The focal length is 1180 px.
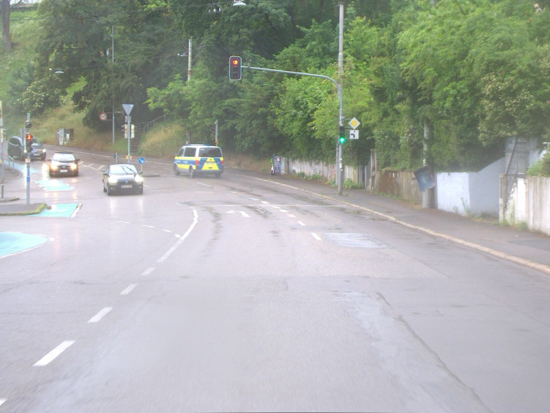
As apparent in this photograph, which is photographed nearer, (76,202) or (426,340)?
(426,340)

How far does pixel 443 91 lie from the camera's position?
41479 millimetres

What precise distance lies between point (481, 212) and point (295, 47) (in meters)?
36.2

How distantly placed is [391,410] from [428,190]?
3926 centimetres

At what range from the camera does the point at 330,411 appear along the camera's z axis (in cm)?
777

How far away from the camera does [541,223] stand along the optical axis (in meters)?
30.1

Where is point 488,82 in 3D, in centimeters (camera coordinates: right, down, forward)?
(697, -401, 3840)

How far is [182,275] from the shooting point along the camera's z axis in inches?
727

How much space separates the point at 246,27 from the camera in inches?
2984

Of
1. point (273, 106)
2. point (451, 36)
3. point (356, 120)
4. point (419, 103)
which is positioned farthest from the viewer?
point (273, 106)

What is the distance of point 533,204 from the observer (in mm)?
31225

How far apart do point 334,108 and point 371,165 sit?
4.72 m

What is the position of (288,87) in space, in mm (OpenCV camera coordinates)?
(794, -6988, 69992)

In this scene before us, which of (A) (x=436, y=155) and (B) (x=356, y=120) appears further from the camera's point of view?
(B) (x=356, y=120)

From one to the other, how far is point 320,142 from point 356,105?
10010 mm

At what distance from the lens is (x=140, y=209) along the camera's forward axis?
44.8 meters

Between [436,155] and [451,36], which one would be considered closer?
[451,36]

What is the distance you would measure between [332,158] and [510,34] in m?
31.8

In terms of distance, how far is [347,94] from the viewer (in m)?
61.9

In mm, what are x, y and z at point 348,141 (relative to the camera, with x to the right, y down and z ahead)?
(3374, -2970, 54192)

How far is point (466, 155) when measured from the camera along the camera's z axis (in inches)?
1566

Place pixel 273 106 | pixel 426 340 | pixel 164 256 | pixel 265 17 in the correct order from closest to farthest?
pixel 426 340 < pixel 164 256 < pixel 273 106 < pixel 265 17

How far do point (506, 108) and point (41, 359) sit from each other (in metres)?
26.2
